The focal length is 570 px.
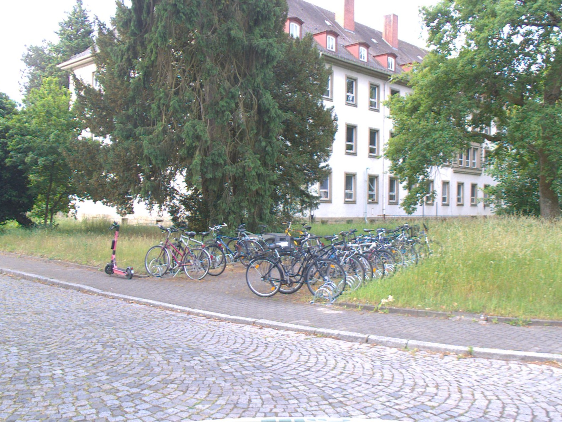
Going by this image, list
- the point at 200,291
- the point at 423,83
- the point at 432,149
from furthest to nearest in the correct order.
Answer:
the point at 423,83, the point at 432,149, the point at 200,291

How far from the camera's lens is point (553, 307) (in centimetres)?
849

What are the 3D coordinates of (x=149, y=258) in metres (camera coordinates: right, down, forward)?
(-3.05, 1.05, 13.09)

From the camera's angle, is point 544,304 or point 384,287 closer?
point 544,304

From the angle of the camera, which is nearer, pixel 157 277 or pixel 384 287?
pixel 384 287

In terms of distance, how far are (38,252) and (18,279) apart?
4.53 m

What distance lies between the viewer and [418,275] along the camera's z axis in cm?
985

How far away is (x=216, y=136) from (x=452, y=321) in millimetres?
11931

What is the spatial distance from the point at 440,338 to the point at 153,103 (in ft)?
47.2

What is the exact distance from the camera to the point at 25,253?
1840 centimetres

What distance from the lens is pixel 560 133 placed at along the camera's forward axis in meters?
25.4

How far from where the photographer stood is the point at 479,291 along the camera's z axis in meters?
9.20

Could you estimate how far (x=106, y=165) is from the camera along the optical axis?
1935 centimetres

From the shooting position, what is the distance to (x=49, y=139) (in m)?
25.2

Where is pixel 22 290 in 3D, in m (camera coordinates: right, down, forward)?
(-5.25, 1.54, 11.49)

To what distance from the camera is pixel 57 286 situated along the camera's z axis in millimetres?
12401

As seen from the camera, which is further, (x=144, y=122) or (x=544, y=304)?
(x=144, y=122)

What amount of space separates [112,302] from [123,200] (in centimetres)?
1273

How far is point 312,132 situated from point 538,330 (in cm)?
1594

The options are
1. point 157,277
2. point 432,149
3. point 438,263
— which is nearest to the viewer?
point 438,263

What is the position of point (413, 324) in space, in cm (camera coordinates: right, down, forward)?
(187, 152, 803)

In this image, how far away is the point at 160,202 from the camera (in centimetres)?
1901

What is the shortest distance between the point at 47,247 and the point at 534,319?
611 inches
